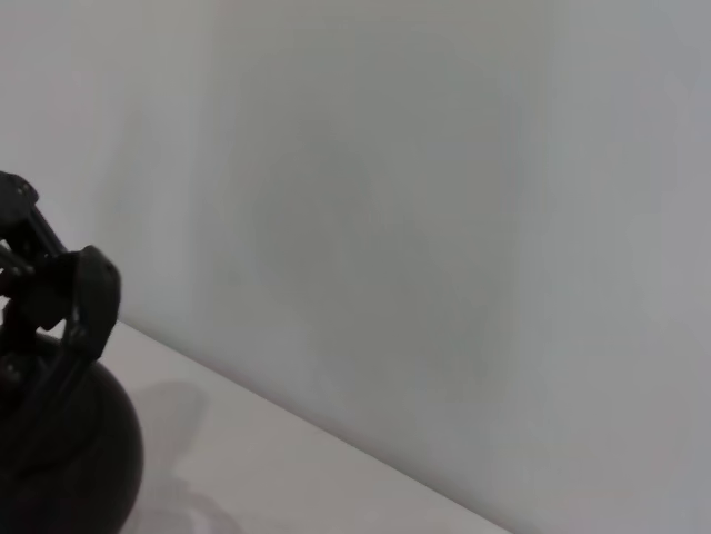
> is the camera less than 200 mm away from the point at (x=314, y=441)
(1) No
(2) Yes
1
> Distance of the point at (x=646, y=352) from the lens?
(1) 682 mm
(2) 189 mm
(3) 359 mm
3
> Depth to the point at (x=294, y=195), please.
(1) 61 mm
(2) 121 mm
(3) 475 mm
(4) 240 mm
3
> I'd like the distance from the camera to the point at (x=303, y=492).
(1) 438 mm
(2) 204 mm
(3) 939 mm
1
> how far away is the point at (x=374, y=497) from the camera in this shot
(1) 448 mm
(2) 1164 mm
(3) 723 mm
1
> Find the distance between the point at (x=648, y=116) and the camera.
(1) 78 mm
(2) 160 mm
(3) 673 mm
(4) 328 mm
4
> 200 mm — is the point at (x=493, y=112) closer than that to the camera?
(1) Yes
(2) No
2
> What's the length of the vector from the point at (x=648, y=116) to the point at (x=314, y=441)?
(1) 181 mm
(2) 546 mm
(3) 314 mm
3
